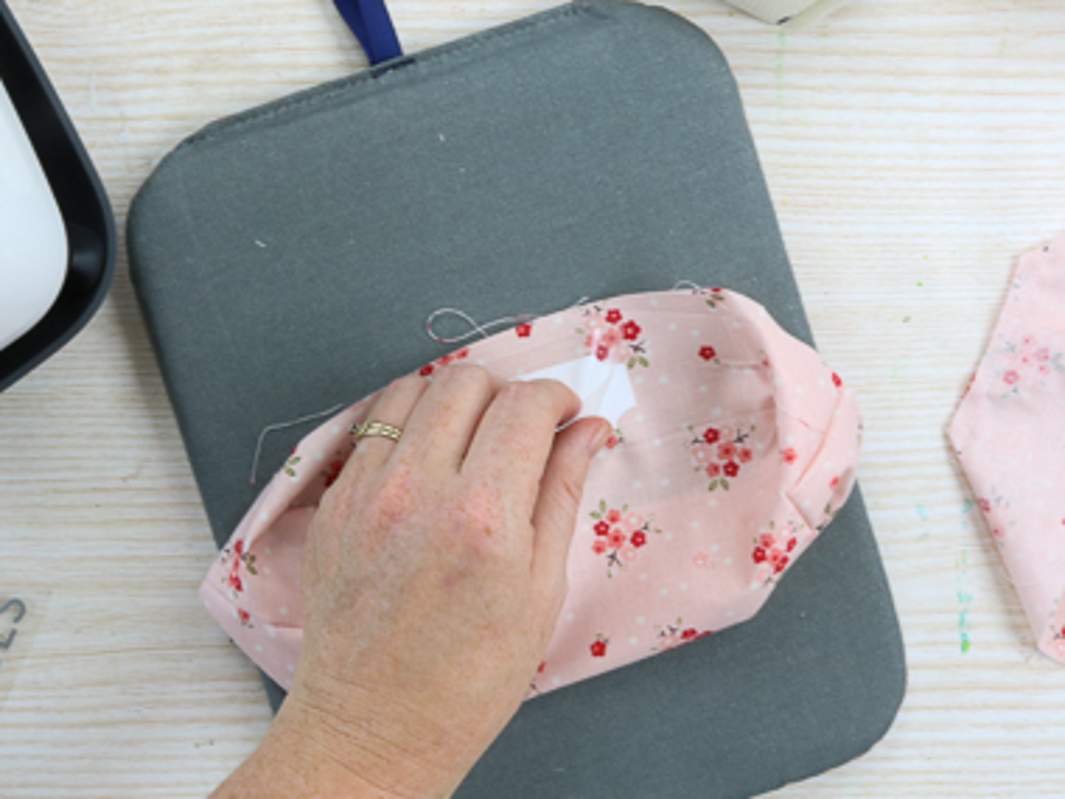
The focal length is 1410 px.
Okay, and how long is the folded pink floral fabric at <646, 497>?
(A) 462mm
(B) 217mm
B
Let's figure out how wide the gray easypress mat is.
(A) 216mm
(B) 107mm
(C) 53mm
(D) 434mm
A
